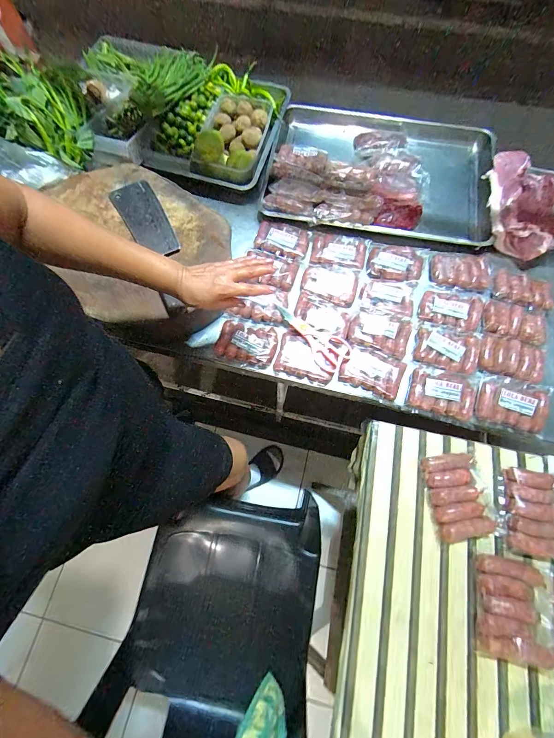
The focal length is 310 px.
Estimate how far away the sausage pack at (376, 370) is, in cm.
66.5
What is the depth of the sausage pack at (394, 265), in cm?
74.5
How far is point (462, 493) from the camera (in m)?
0.516
